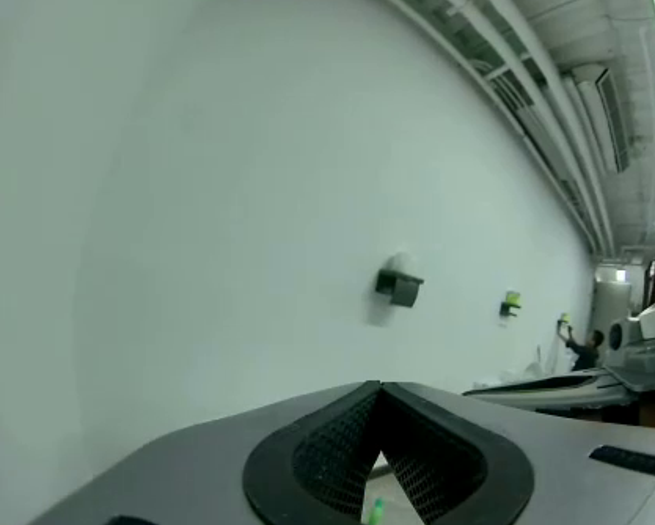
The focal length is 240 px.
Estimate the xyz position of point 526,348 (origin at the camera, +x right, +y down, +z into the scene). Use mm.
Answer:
(1902, 849, 1721)

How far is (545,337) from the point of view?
196.7cm

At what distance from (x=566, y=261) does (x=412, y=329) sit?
2.940m

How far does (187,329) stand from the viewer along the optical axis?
2.374ft

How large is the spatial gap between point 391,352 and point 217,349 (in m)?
0.737

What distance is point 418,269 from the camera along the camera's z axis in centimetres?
96.4

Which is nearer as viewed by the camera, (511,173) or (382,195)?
(382,195)

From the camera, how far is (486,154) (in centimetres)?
130.1

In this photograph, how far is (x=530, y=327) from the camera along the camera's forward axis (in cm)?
172.1

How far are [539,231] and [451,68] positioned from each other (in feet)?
5.600

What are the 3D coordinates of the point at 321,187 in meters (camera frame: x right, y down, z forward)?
(-0.028, -0.279, 0.880)

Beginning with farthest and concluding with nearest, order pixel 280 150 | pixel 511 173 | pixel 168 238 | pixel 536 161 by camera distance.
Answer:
pixel 536 161
pixel 511 173
pixel 280 150
pixel 168 238

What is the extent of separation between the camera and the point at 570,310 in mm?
2422

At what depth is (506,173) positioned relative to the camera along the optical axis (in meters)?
1.420

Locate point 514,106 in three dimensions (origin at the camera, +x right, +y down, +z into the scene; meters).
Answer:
(1.395, -1.268, 1.305)

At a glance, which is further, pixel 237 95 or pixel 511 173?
pixel 511 173

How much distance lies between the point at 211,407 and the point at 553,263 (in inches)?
127.04

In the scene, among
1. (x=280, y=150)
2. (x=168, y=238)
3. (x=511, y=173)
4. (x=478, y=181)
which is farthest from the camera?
(x=511, y=173)

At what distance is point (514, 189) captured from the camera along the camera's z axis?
58.36 inches

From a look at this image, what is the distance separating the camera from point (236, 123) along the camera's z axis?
748 mm

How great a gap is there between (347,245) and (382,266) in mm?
188

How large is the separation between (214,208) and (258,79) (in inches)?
19.58

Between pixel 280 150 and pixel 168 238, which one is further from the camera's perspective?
pixel 280 150
